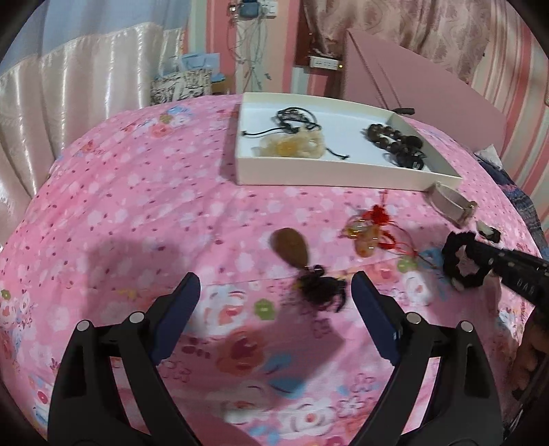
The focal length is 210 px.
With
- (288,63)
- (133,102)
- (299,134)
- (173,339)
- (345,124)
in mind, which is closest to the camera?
(173,339)

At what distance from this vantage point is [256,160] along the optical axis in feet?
0.63

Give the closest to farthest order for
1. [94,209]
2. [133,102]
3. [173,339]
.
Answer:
1. [173,339]
2. [94,209]
3. [133,102]

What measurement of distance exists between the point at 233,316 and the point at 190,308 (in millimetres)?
43

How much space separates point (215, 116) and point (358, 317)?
35.7cm

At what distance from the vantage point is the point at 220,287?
5.52 inches

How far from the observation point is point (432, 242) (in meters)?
0.18

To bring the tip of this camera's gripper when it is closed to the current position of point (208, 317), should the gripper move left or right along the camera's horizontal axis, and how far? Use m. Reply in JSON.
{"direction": "left", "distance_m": 0.043}

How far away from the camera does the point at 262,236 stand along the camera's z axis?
174mm

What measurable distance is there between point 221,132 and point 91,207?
8.24 inches

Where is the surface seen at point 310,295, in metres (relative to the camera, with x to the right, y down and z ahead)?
(0.024, 0.051, 0.136)

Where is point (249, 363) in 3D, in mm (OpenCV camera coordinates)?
(-15, 87, 107)

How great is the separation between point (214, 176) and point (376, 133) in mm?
271

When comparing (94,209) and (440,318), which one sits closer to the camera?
(440,318)

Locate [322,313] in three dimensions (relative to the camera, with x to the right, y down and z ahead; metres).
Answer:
(0.033, 0.064, 0.132)

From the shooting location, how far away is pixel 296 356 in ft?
0.36

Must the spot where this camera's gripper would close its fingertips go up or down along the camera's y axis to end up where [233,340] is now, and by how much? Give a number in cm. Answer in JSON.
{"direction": "down", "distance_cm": 4.1}

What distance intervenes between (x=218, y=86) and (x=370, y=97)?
744 millimetres

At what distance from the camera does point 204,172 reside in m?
0.23

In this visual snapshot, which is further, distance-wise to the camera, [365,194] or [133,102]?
[133,102]

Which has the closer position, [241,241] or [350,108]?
[241,241]

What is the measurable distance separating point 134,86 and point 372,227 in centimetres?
62.8

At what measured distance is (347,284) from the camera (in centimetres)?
14.7

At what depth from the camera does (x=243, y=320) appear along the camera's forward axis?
4.96 inches

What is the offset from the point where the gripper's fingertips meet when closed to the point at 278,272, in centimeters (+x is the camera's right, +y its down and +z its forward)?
(0.3, 0.4, 2.2)

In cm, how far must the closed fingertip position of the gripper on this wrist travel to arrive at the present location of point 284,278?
2.2

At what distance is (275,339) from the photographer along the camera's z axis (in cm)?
11.9
